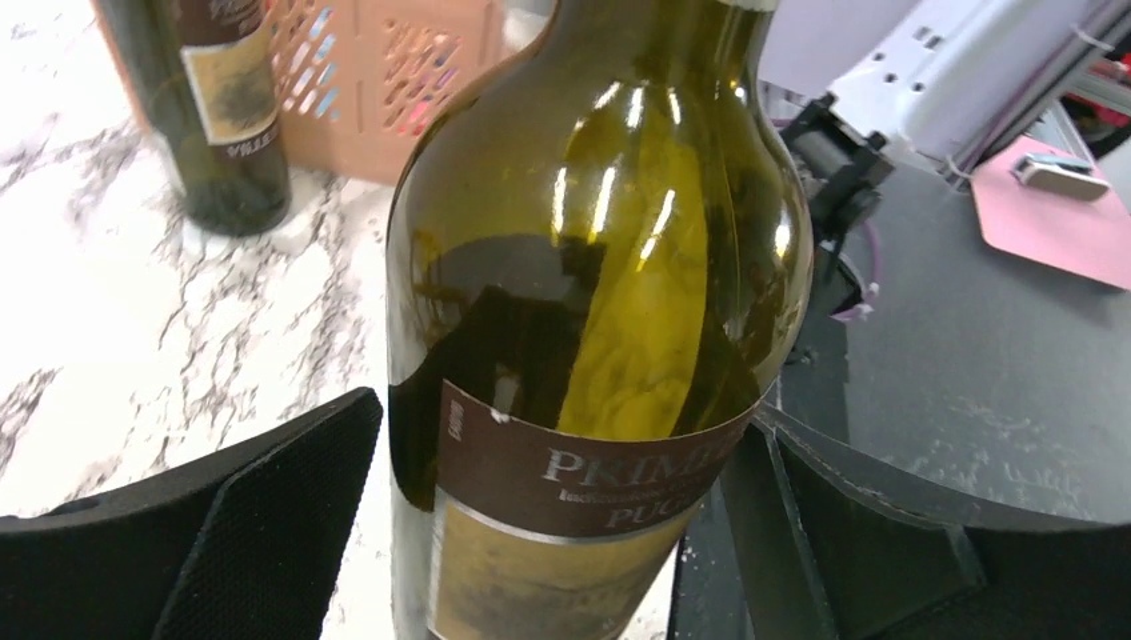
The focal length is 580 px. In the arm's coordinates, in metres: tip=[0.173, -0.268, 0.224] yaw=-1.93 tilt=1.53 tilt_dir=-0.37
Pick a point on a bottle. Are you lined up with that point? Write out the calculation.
Bottle: pixel (599, 263)
Where the gripper would land if lowered straight down: (542, 399)
Error right in the picture ~ -0.008 m, ignoring height (the point only appears right of the landing spot because of the viewpoint)
Error up in the picture ~ -0.025 m, ignoring height (the point only appears above the landing spot because of the viewpoint)
Picture right, in the arm's axes = (cos(yaw), sin(yaw)) = (cos(-1.93), sin(-1.93)) = (-0.352, -0.936)
Picture up, in the arm's axes = (-sin(yaw), cos(yaw)) = (0.936, -0.352)
Move = error right * picture right + error up * picture up = -0.008 * (-0.352, -0.936) + (-0.025) * (0.936, -0.352) = (-0.021, 0.016) m
New position = tip + move = (0.173, -0.268) + (-0.021, 0.016) = (0.152, -0.252) m
Length of the move = sqrt((-0.021)**2 + 0.016**2) = 0.026 m
Lined up (within 0.02 m)? 0.026 >= 0.02, so no
